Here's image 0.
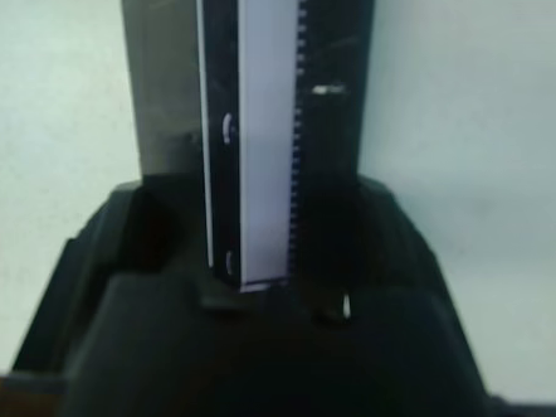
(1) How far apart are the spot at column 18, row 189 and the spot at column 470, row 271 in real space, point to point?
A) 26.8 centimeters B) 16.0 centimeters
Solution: B
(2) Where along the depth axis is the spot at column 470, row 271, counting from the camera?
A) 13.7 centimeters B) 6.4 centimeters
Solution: A
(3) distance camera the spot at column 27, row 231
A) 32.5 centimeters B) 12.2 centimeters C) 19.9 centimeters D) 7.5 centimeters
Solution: B
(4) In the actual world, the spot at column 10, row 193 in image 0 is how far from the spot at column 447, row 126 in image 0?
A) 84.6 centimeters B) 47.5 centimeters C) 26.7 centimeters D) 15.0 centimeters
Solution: D
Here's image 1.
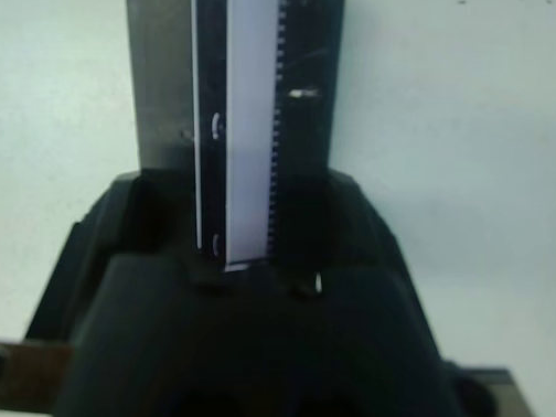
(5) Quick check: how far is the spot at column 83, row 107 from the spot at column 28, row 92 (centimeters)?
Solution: 2.2 centimeters
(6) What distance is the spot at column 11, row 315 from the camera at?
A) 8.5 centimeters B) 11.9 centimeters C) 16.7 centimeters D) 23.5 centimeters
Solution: B
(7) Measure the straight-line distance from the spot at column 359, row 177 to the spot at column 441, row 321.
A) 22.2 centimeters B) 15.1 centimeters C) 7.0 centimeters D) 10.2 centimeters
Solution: C
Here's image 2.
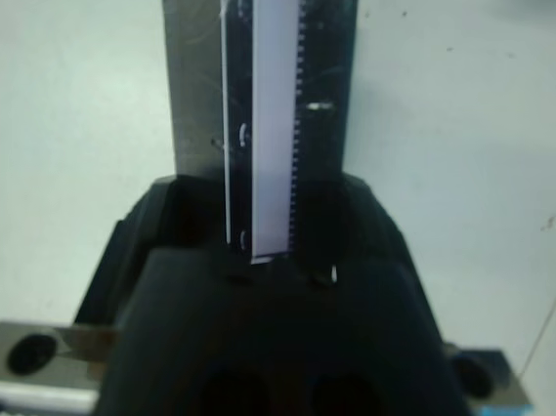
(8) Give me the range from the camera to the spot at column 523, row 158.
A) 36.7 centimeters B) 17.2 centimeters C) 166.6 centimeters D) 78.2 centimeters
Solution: B
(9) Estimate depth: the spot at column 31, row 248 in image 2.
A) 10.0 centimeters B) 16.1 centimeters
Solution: B
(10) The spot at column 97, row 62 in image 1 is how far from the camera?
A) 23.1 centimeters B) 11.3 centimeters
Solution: B
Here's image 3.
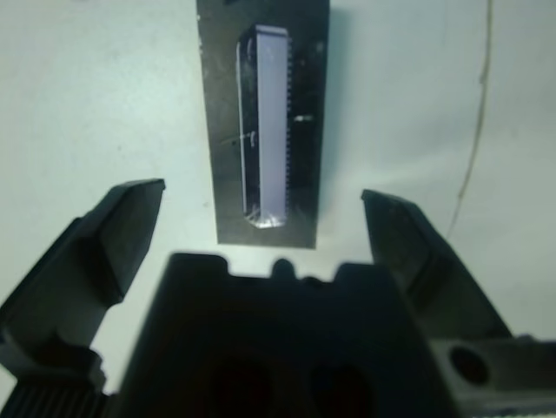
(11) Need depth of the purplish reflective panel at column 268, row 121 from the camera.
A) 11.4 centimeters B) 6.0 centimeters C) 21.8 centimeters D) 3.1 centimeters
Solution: A
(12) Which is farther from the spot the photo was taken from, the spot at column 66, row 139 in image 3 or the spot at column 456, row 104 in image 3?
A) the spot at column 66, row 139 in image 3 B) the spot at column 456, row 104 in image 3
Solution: A
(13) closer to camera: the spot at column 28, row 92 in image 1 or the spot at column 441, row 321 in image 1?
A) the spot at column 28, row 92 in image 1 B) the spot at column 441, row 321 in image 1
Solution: A
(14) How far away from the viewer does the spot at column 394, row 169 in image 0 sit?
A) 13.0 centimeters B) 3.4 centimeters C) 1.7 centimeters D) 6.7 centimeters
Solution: A
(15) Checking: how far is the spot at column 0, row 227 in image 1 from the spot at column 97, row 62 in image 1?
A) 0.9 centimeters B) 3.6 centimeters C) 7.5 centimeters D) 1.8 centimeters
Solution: C
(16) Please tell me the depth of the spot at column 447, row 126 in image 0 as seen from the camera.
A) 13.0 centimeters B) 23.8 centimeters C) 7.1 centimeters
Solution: A
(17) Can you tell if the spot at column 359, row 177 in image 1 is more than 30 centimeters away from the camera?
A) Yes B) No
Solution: B
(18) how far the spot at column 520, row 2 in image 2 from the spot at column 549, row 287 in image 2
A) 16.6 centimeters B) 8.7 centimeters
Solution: A
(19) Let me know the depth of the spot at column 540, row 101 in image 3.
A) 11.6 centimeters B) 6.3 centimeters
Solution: A
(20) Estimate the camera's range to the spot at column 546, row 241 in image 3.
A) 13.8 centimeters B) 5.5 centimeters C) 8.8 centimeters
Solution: A
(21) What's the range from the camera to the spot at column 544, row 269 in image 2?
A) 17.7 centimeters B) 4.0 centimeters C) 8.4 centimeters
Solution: A
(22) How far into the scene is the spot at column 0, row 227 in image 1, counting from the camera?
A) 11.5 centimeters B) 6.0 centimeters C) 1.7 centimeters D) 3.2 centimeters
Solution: A
